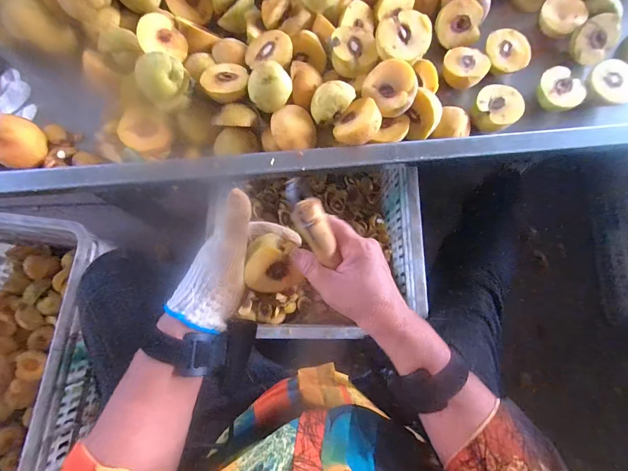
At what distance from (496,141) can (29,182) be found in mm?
534

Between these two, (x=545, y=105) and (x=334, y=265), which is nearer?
(x=334, y=265)

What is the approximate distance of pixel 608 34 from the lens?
43.5 centimetres

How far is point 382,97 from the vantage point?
0.378 meters

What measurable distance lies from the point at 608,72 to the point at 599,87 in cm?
2.3

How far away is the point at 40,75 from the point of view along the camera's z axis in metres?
0.437

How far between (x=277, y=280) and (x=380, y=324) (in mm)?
106

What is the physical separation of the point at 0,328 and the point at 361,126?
32.88 inches

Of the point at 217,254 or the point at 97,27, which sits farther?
the point at 97,27

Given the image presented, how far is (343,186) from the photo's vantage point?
0.735m

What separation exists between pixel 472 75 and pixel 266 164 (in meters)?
0.296

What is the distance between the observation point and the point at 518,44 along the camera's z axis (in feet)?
1.424

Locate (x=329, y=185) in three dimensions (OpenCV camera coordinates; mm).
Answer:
(36, -113, 732)

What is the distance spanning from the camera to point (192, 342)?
0.273 m

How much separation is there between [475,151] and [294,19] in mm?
280

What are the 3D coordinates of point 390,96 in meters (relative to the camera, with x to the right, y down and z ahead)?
(0.089, -0.160, 0.373)

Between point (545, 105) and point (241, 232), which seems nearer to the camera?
point (241, 232)

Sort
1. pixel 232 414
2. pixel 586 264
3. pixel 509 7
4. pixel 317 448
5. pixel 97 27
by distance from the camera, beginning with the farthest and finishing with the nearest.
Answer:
pixel 586 264 > pixel 509 7 > pixel 97 27 > pixel 232 414 > pixel 317 448

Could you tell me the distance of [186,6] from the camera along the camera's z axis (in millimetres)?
438

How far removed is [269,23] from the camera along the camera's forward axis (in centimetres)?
41.5

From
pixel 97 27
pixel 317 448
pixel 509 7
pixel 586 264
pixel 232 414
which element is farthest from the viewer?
pixel 586 264

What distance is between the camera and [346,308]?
0.274 m

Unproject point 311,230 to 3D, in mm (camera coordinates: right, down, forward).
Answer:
(-2, -4, 259)
